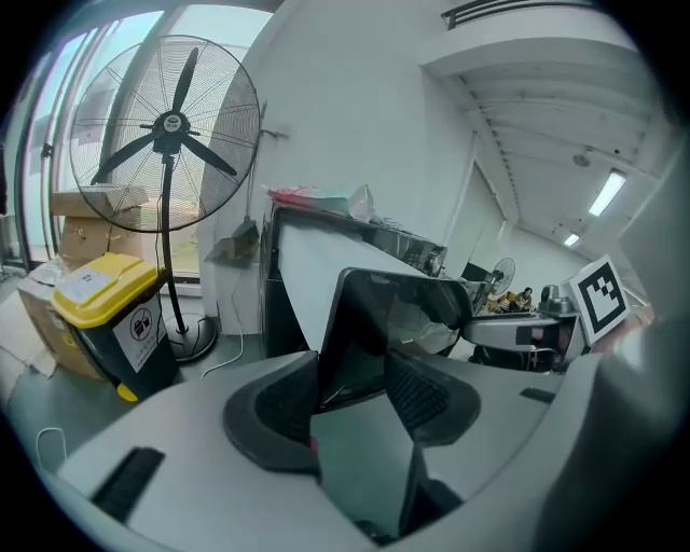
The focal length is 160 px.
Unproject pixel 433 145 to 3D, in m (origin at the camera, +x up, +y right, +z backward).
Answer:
(1.177, 0.799, -1.152)

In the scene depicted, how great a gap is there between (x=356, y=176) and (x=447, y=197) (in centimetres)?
123.7

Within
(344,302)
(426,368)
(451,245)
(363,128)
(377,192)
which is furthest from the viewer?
(451,245)

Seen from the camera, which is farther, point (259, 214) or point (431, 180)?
point (431, 180)

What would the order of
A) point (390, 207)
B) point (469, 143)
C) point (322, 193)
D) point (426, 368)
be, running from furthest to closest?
point (469, 143)
point (390, 207)
point (322, 193)
point (426, 368)

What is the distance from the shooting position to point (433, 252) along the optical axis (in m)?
0.492

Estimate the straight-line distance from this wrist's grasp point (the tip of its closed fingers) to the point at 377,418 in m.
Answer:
0.911

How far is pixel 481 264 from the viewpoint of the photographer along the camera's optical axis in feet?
11.693

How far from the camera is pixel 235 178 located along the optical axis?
58.0cm

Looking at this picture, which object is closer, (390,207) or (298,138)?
(298,138)

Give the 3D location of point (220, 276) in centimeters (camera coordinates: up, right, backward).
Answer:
(-1.5, -63.5, -70.4)

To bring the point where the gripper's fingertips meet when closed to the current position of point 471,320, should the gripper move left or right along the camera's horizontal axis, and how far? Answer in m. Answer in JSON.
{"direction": "right", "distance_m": 0.129}

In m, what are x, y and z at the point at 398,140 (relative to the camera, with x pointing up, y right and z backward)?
(0.998, 0.389, -0.991)

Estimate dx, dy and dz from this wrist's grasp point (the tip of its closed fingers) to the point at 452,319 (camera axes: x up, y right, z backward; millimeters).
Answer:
(9, 94, -29)

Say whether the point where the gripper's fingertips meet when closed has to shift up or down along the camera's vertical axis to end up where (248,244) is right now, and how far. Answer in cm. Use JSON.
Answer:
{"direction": "up", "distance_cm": 20.7}

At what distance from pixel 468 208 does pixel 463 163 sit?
87.9cm

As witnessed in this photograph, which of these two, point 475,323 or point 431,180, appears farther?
point 431,180

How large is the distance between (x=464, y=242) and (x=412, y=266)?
2.803 meters

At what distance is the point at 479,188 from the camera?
206.4 cm

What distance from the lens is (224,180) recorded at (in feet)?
1.824

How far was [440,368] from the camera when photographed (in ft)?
0.188

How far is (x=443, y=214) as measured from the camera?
64.53 inches

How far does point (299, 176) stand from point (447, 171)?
60.60 inches

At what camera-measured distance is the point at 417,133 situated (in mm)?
1024

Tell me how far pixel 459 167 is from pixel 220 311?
2.569 m

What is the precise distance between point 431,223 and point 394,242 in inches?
59.91

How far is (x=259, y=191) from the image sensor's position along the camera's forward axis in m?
0.765
